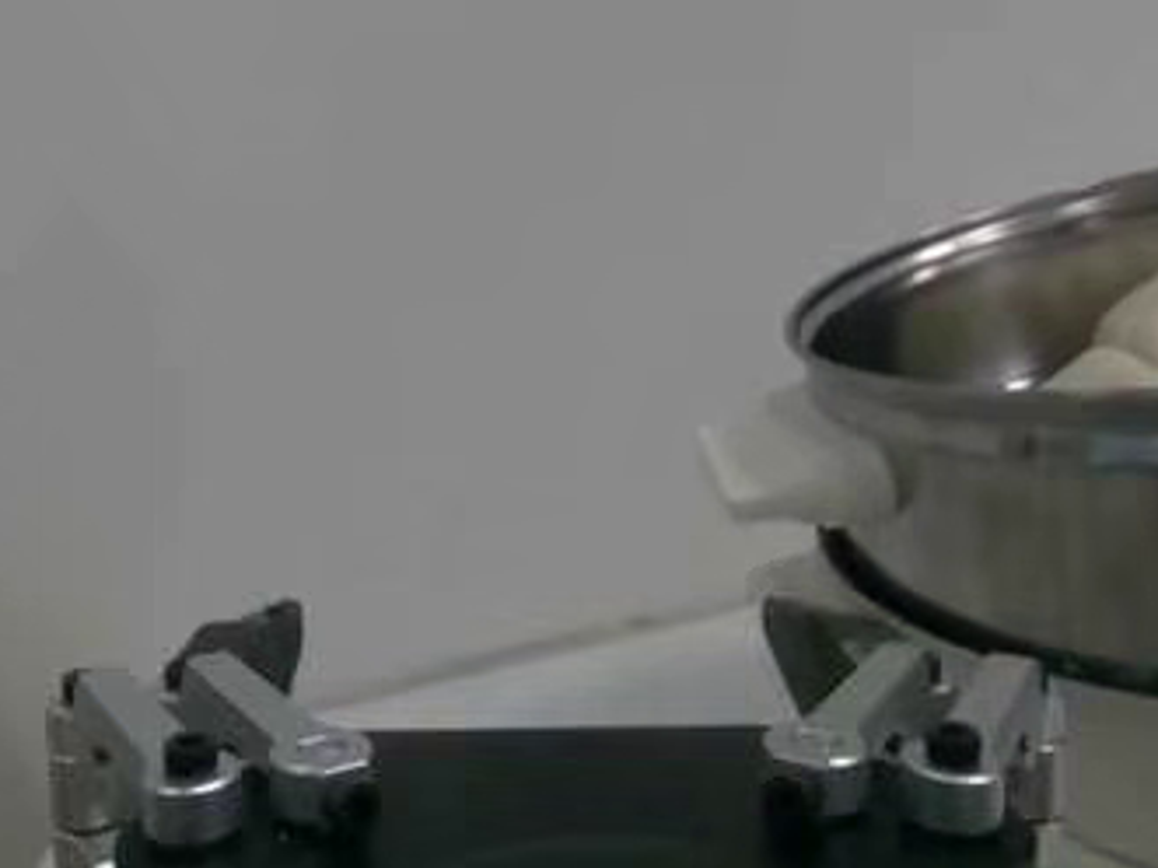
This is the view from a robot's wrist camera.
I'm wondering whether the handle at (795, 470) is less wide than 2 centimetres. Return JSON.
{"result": false}

